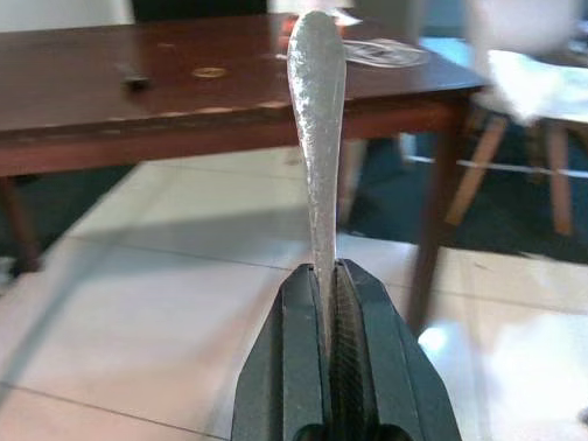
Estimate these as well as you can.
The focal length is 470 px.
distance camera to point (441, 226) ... 83 centimeters
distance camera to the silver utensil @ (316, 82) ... 11 centimeters
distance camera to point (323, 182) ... 10 centimeters
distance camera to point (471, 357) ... 114 centimeters
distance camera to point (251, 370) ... 8 centimeters
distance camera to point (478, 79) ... 71 centimeters
